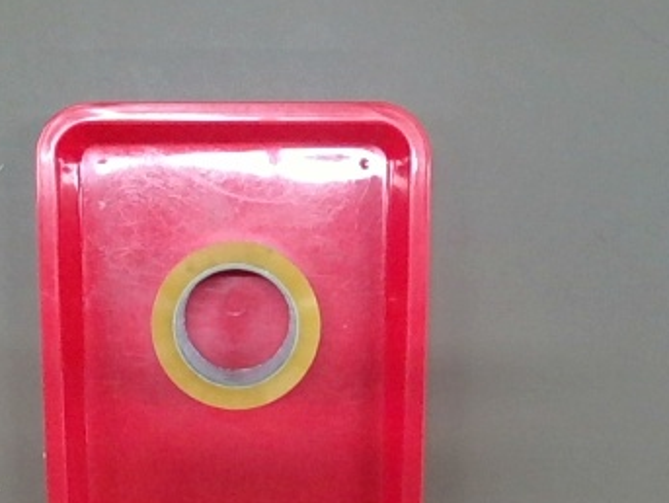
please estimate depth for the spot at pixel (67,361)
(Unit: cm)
50.6
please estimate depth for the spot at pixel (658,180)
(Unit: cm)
57.3
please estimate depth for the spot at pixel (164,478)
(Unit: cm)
53.6
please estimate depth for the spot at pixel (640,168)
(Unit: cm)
57.1
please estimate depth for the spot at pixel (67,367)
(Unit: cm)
50.5
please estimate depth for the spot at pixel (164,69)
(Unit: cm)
53.0
